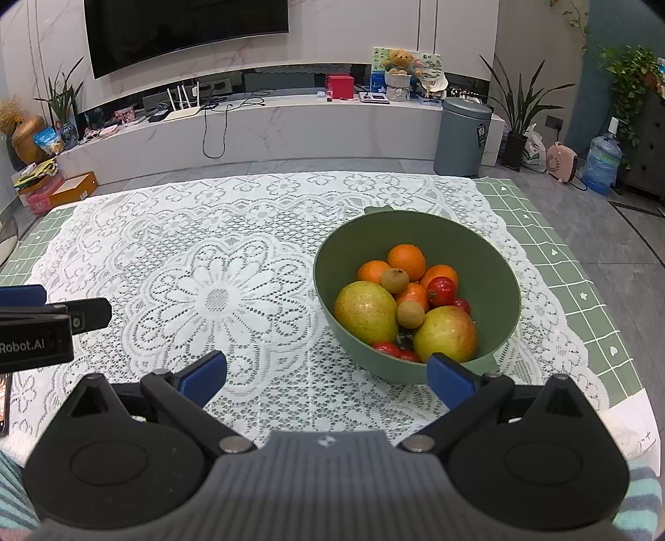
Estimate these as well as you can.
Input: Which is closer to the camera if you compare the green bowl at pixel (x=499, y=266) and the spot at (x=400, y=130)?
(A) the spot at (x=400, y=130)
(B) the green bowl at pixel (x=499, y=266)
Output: B
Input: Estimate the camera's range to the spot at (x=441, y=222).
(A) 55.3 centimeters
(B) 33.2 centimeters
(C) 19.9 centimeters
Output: B
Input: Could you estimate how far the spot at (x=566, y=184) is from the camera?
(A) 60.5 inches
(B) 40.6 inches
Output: A
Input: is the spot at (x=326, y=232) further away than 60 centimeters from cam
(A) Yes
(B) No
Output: B
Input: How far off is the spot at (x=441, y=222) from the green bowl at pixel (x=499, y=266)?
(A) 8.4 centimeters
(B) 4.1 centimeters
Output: A
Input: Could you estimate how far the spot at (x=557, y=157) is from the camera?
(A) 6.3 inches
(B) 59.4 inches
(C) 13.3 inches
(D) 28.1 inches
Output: B
